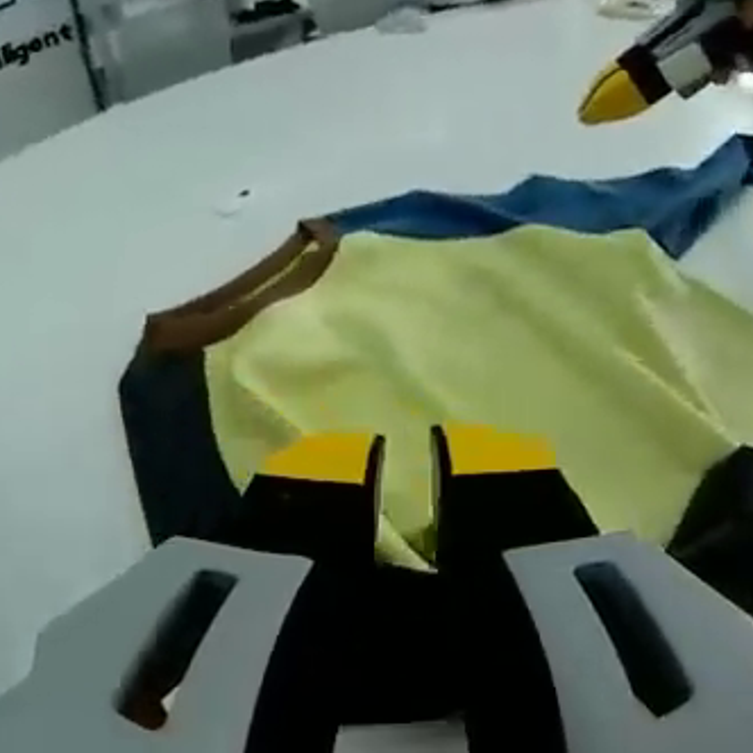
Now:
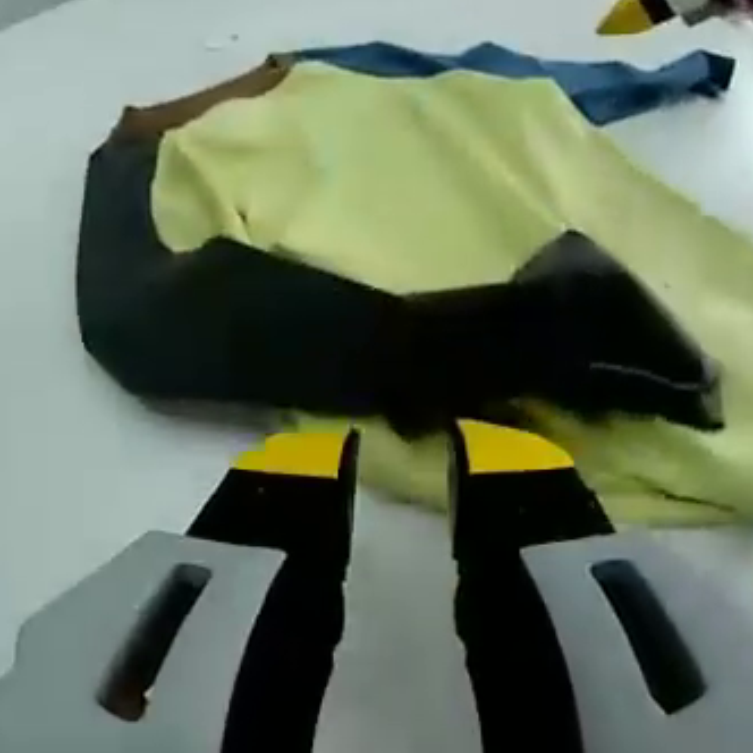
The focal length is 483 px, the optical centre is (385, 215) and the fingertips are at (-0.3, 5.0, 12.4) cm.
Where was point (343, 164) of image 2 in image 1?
[440, 375]
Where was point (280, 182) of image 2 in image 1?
[373, 415]
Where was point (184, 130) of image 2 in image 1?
[236, 353]
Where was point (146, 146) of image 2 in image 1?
[188, 369]
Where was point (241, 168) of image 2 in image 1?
[321, 403]
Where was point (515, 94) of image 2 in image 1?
[606, 253]
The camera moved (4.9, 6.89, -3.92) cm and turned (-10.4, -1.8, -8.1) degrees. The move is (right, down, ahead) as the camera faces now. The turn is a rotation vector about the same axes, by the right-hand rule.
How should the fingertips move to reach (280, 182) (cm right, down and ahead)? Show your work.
In image 1: (373, 415)
Lens distortion: too large to triangulate
Depth by eye ≈ 24.7 cm
Right of the camera = (x − centre x) × depth / focal length = (280 − 385) × 24.7 / 483 = -5.4 cm
Down from the camera = (y − centre y) × depth / focal length = (182 − 215) × 24.7 / 483 = -1.7 cm
Offset = (right, down, depth) − fingertips = (-5.4, -1.7, 24.7) − (-0.3, 5.0, 12.4) = (-5.1, -6.7, 12.3) cm
Between the fingers? no
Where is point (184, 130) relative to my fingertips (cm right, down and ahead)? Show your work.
In image 1: (236, 353)
Lens distortion: too large to triangulate
Depth by eye ≈ 27.3 cm
Right of the camera ≈ -12.3 cm
Down from the camera ≈ -5.2 cm
Offset = (right, down, depth) − fingertips = (-12.3, -5.2, 27.3) − (-0.3, 5.0, 12.4) = (-12.0, -10.2, 14.9) cm
Between the fingers? no
